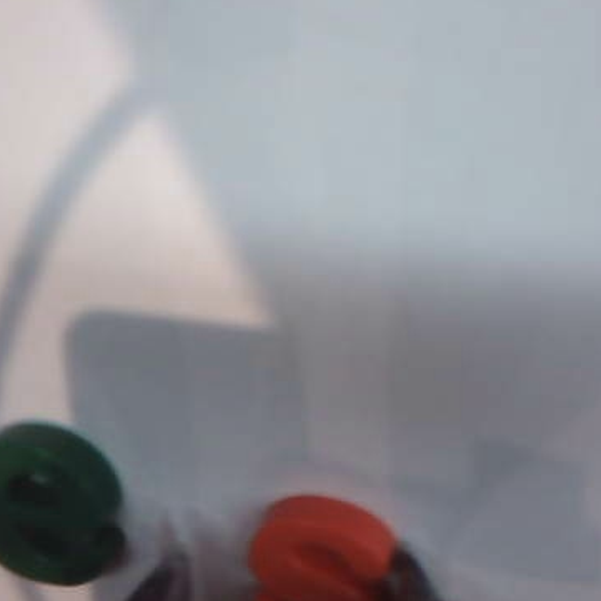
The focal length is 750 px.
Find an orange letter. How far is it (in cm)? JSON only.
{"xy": [318, 558], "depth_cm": 9.4}
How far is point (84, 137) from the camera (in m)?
0.089
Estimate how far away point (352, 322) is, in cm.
9.0
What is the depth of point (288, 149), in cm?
8.4
